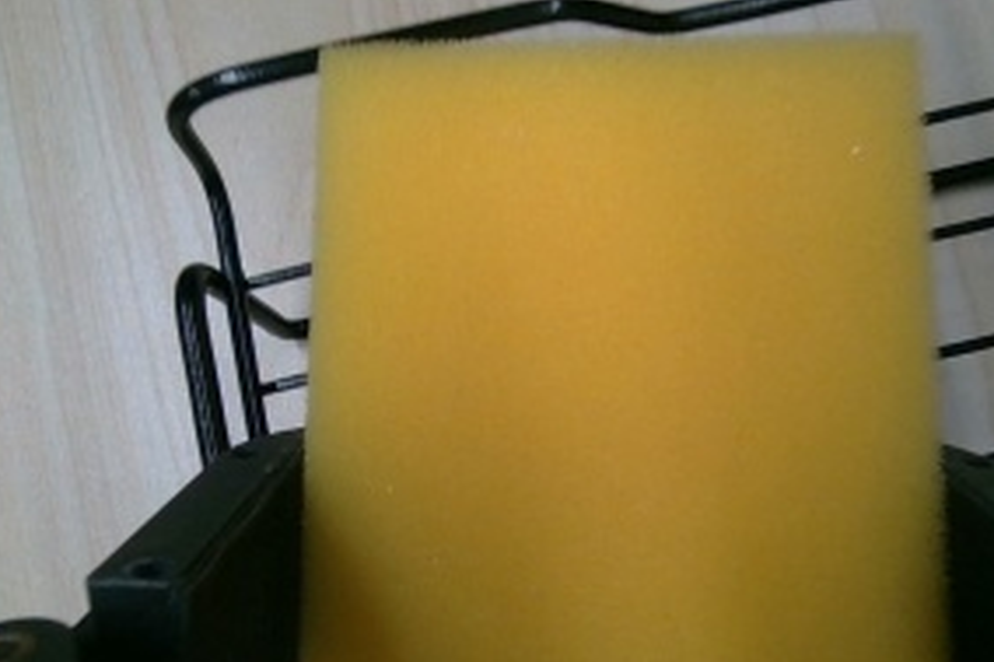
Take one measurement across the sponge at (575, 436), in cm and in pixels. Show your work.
Real size ≈ 6.5 cm
Opposite edges: (306, 436), (932, 436)
Size in the image = 932 - 306 = 626 px
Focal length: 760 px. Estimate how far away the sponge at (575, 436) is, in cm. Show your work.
Distance = focal length · real size / size in the image = 760 · 6.5 / 626 = 7.9 cm
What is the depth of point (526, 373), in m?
0.075
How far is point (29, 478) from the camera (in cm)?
15.6
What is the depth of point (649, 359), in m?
0.073
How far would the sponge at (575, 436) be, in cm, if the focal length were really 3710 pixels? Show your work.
Distance = focal length · real size / size in the image = 3710 · 6.5 / 626 = 38.5 cm
